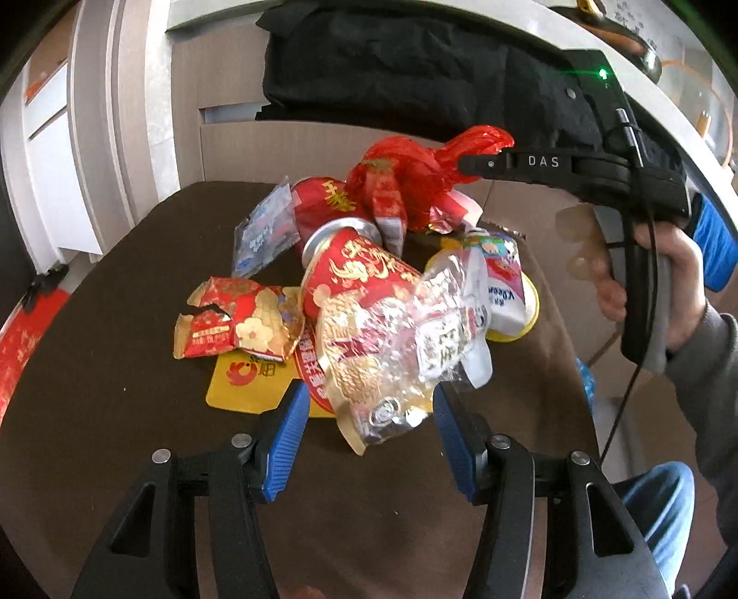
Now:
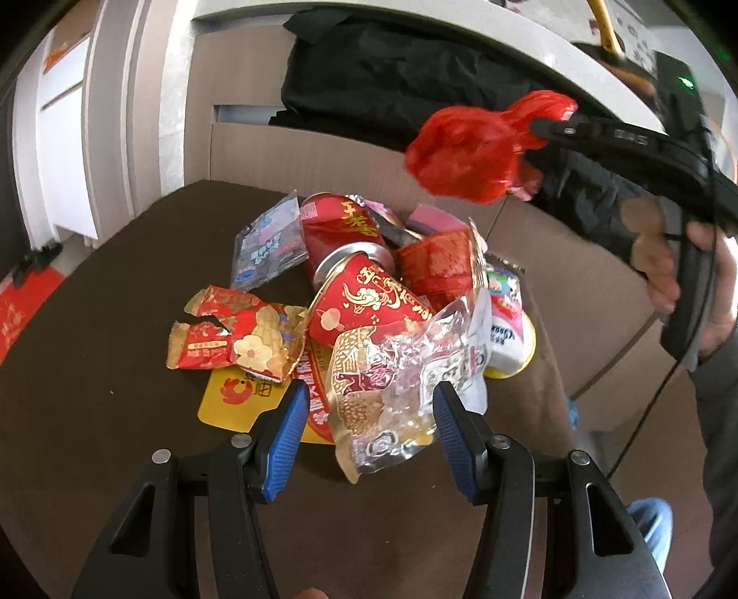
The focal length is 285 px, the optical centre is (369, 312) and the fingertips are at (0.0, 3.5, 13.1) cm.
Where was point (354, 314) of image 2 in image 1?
[344, 287]
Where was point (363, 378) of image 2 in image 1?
[356, 344]
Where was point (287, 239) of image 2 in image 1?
[280, 224]
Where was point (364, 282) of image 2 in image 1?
[349, 255]
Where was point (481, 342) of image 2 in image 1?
[479, 303]
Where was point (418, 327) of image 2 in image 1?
[408, 293]
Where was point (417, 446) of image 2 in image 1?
[421, 413]
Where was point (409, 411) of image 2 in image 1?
[409, 377]
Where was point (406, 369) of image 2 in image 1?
[400, 333]
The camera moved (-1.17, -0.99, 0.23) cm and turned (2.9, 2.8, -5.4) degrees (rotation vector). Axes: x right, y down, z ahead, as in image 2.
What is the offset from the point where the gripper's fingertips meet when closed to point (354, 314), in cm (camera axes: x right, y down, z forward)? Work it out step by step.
Same point in image 1: (344, 287)
Lens distortion: small
Corrected for the turn = (344, 287) rotated by (-2.9, -2.8, 5.4) degrees = (332, 298)
Parallax in x = 332 - 354 = -22 px
Pixels from centre = 332 - 369 = -37 px
Depth = (focal length · move right - pixels from centre · move ahead) / parallax = (285 · (-1.17) - (-37) · 0.23) / (-22) = (-333.45 - (-8.51)) / (-22) = -324.94 / (-22) = 14.8 cm
Right of the camera = (x - centre x) · depth / focal length = (354 - 369) · 14.8 / 285 = -0.8 cm
Down from the camera = (y - centre y) · depth / focal length = (314 - 312) · 14.8 / 285 = 0.1 cm
Offset = (right, down, depth) - fingertips = (-0.8, 0.1, 14.8) - (0.0, 3.5, 13.1) = (-0.8, -3.4, 1.7) cm
If I closed now, would that point be between the fingertips? no
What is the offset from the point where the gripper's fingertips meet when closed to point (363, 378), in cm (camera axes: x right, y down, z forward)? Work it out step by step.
Same point in image 1: (356, 344)
Lens distortion: small
Corrected for the turn = (356, 344) rotated by (-2.9, -2.8, 5.4) degrees = (338, 357)
Parallax in x = 338 - 363 = -25 px
Pixels from centre = 338 - 369 = -31 px
Depth = (focal length · move right - pixels from centre · move ahead) / parallax = (285 · (-1.17) - (-31) · 0.23) / (-25) = (-333.45 - (-7.13)) / (-25) = -326.32 / (-25) = 13.1 cm
Right of the camera = (x - centre x) · depth / focal length = (363 - 369) · 13.1 / 285 = -0.3 cm
Down from the camera = (y - centre y) · depth / focal length = (378 - 312) · 13.1 / 285 = 3.0 cm
Offset = (right, down, depth) - fingertips = (-0.3, 3.0, 13.1) - (0.0, 3.5, 13.1) = (-0.3, -0.5, 0.0) cm
If I closed now, would that point be between the fingertips? yes
